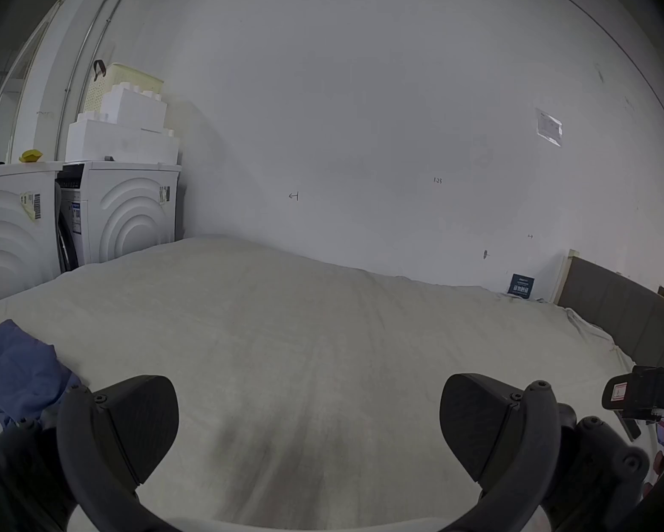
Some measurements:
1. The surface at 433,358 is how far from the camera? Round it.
0.49 m
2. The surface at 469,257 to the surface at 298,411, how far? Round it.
1.10 m
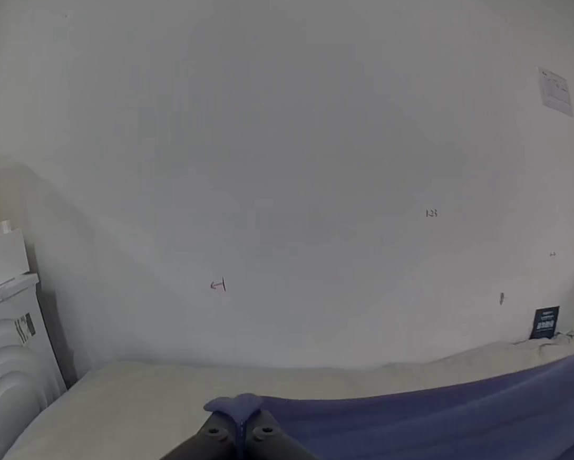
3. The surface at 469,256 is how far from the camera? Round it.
0.88 m
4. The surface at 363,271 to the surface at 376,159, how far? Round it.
0.33 m
